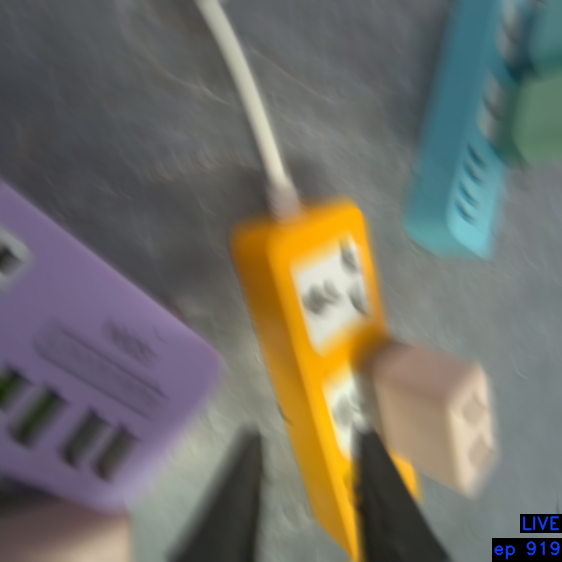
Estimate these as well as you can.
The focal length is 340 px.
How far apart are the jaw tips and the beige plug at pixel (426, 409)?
0.051 m
